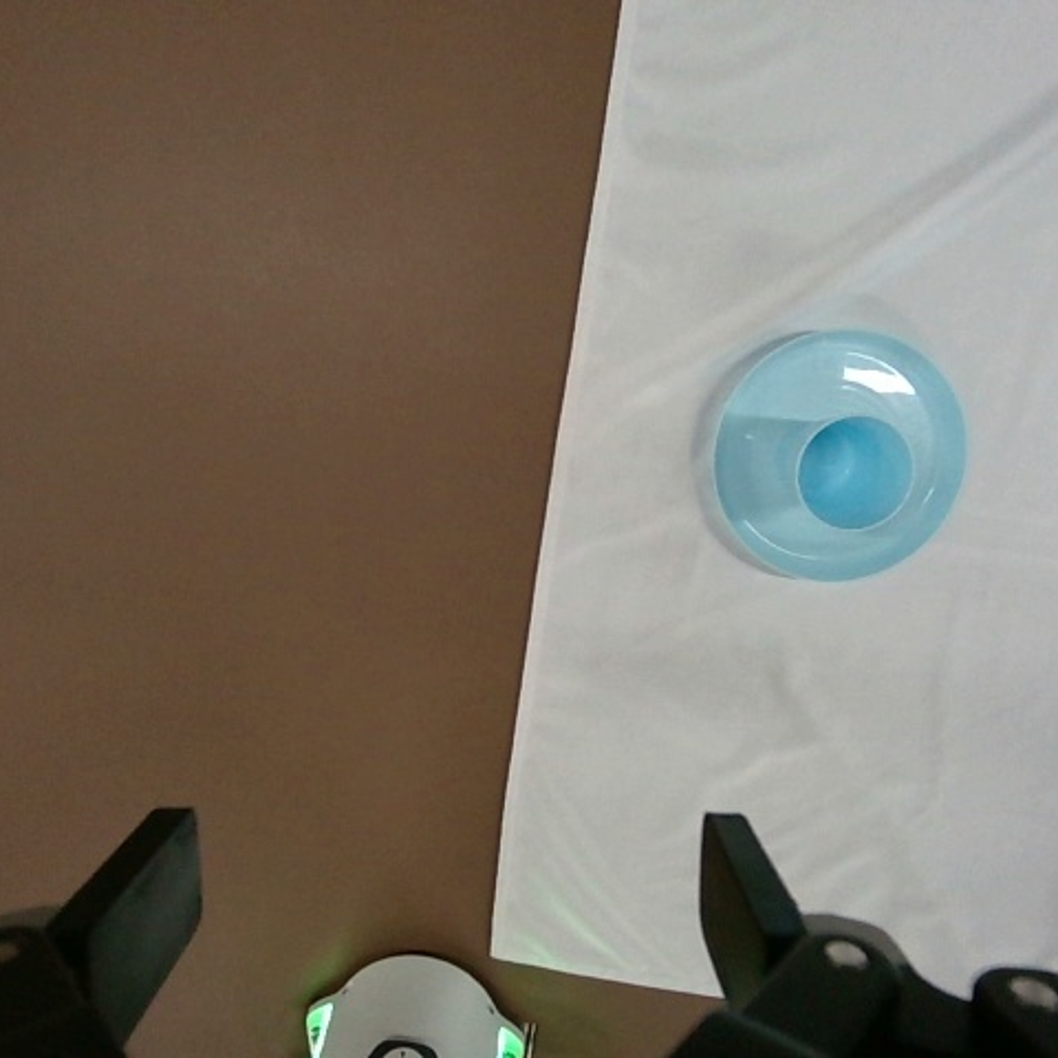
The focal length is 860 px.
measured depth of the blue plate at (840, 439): 60cm
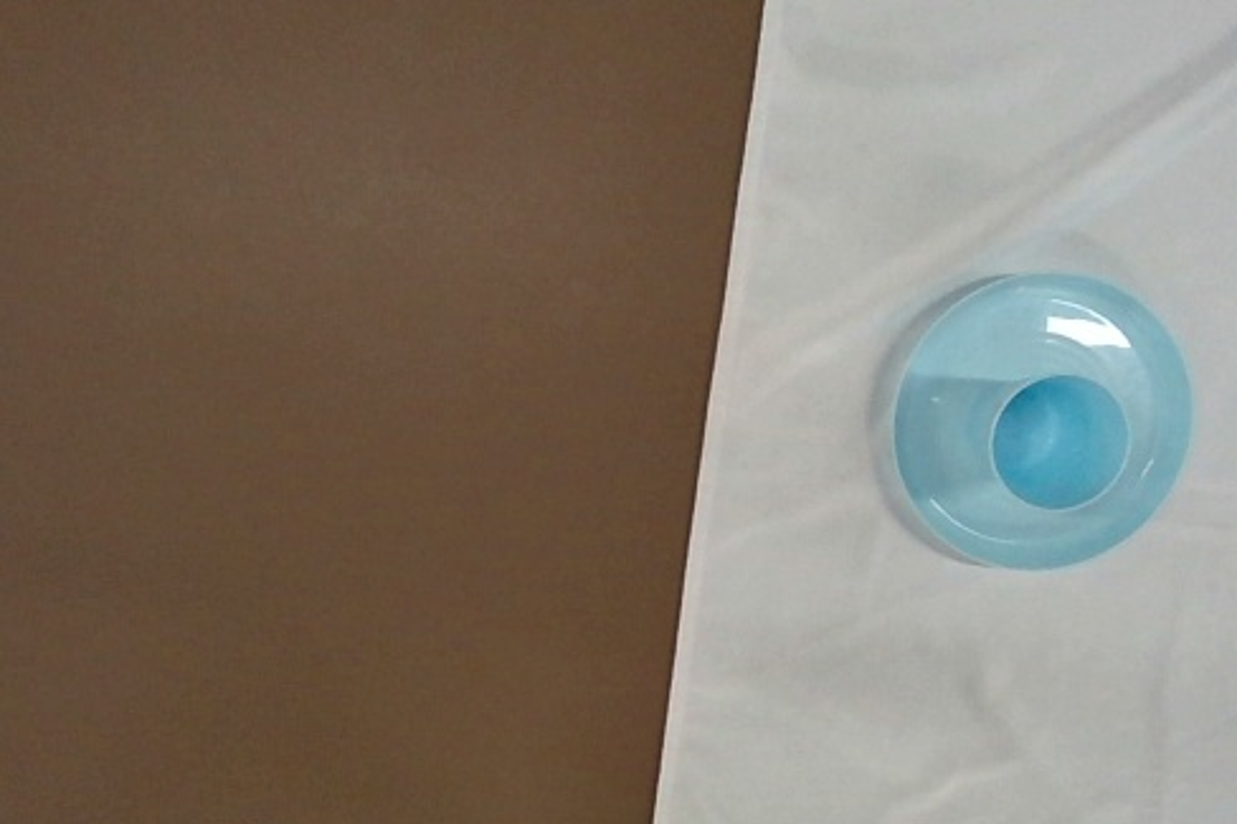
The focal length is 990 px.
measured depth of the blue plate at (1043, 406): 59cm
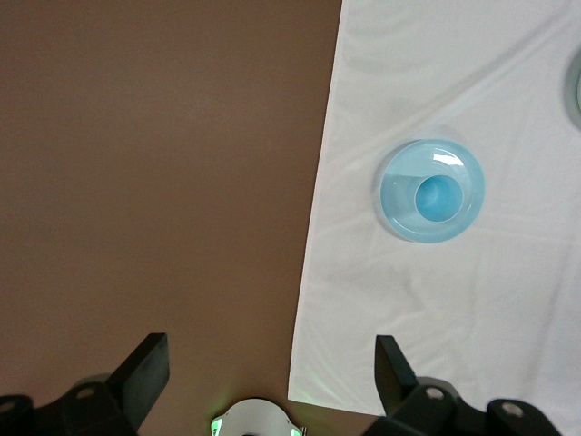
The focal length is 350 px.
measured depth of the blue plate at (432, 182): 60cm
